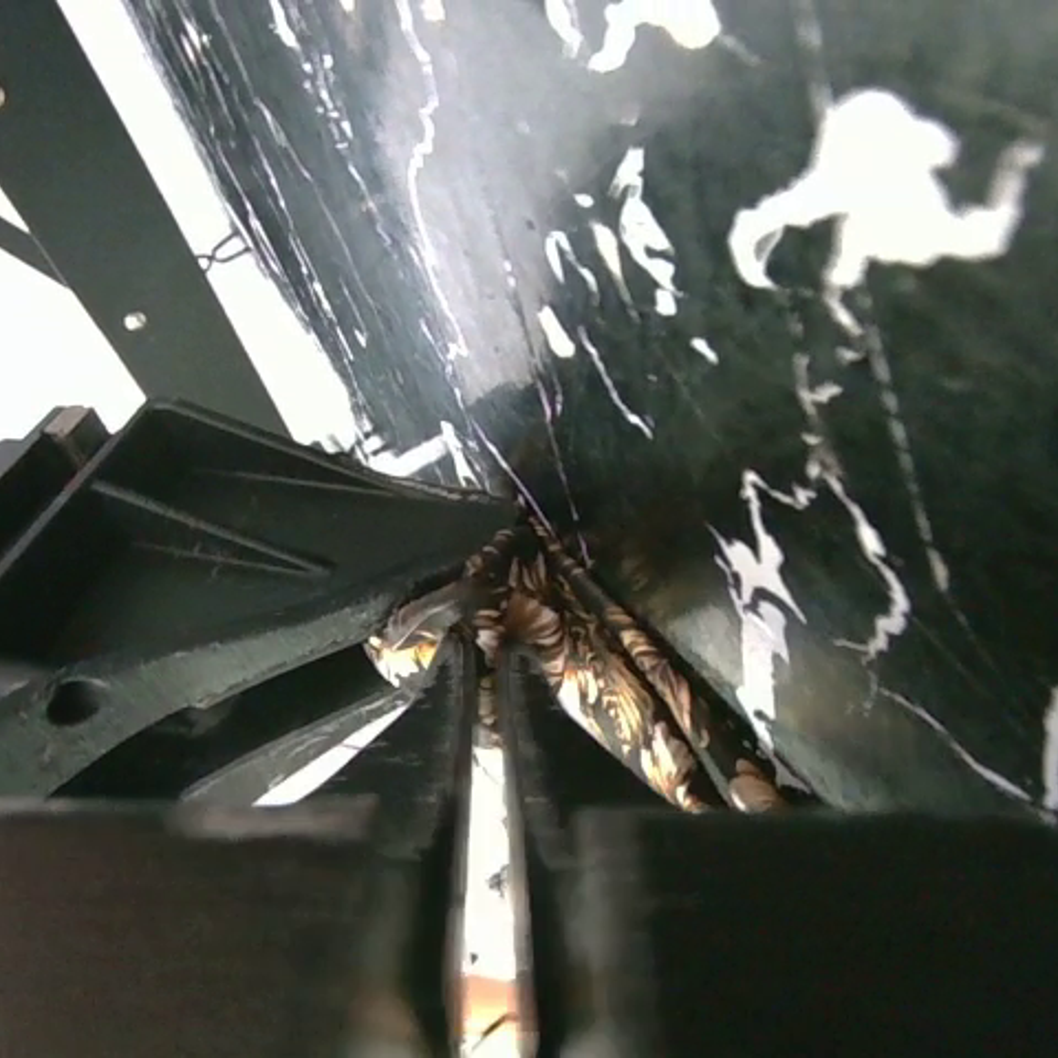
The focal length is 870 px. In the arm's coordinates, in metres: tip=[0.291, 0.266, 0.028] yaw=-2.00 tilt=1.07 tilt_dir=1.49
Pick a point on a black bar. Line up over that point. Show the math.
Black bar: pixel (56, 148)
Going straight down, the gripper lands at: (547, 616)
Offset right in the picture ≈ -0.262 m
Offset up in the picture ≈ -0.086 m, ignoring height (the point only appears above the landing spot because of the viewpoint)
Picture right, in the arm's axes = (cos(yaw), sin(yaw)) = (cos(-2.00), sin(-2.00)) = (-0.416, -0.909)
Picture up, in the arm's axes = (-sin(yaw), cos(yaw)) = (0.909, -0.416)
Move = offset right × picture right + offset up × picture up = -0.262 × (-0.416, -0.909) + (-0.086) × (0.909, -0.416) = (0.031, 0.274) m
New position = tip + move = (0.291, 0.266) + (0.031, 0.274) = (0.322, 0.540) m
Distance to move = √(0.031² + 0.274²) = 0.276 m
Lined up to begin with (within 0.02 m)? 0.276 ≥ 0.02, so no
